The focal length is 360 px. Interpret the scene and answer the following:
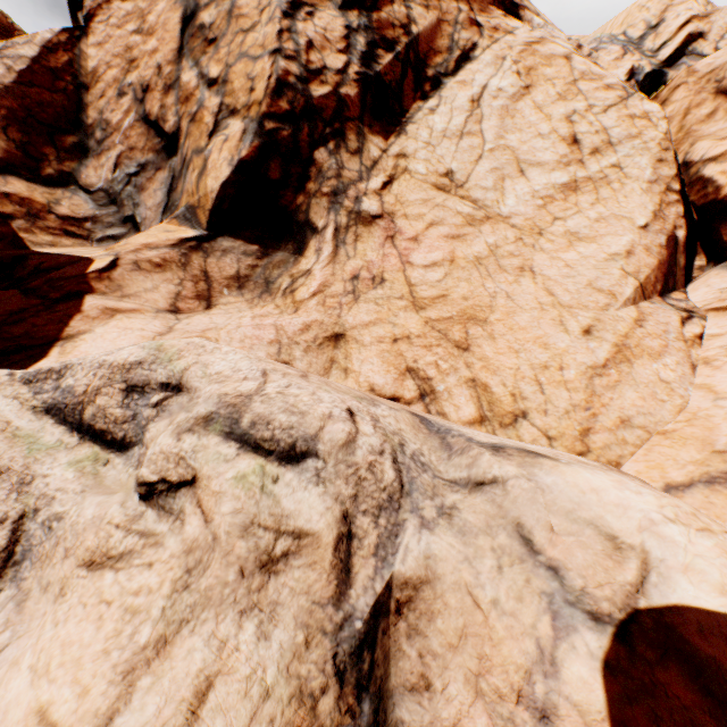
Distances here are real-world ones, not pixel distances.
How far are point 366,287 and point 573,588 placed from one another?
8480mm

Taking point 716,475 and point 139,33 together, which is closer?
point 716,475

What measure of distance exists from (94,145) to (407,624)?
19.0 metres

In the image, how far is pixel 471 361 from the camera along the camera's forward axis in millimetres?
8812

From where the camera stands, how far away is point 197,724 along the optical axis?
7.52 ft

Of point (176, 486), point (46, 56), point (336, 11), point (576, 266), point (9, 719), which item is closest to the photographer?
point (9, 719)

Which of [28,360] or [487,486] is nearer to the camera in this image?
[487,486]

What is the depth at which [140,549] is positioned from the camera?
358 centimetres

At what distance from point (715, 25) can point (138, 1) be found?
77.8ft

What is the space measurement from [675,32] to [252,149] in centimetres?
1907

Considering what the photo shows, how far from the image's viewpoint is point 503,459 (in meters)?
3.35

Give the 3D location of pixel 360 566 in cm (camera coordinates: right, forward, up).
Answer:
(-2, 296, -165)

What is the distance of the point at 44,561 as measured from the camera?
3.88m

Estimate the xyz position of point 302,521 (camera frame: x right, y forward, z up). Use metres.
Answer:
(-0.54, 3.23, -1.41)

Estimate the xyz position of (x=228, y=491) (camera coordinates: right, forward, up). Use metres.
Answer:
(-1.27, 3.43, -1.21)

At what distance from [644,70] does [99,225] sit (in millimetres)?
23167

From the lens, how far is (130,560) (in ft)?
11.4

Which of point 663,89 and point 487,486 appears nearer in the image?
point 487,486

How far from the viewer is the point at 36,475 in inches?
178

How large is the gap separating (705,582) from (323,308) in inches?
333

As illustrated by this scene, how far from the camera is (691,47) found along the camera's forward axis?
15328 mm

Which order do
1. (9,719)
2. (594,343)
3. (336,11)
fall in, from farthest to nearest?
(336,11), (594,343), (9,719)

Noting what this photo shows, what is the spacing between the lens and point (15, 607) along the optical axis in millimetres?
3650
